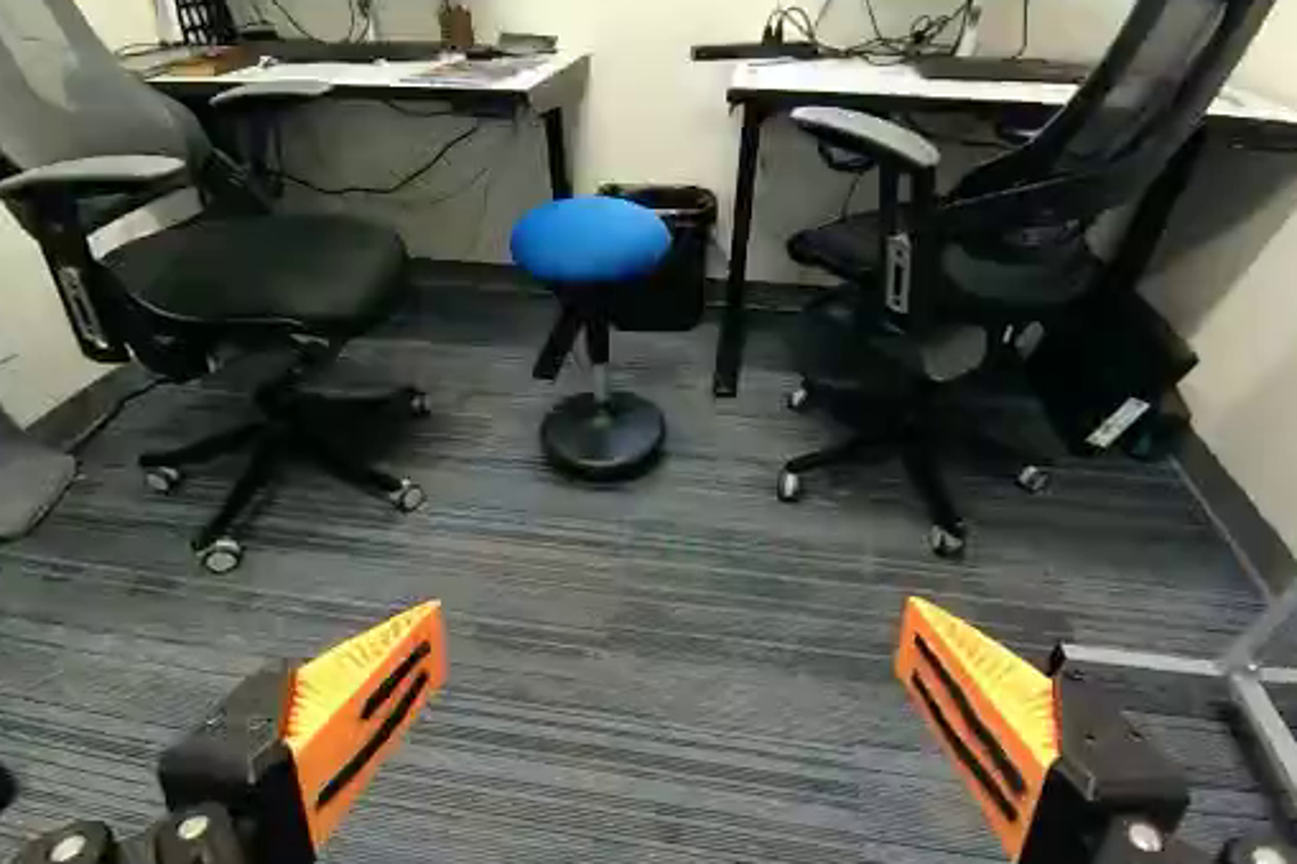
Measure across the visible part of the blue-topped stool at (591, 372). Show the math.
Actual span: about 60.0 cm
Edges: (591, 197), (591, 477)
Apparent span = 477 - 197 = 280 px
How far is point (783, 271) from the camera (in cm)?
209.3
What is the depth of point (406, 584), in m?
1.256
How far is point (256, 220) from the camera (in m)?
1.298
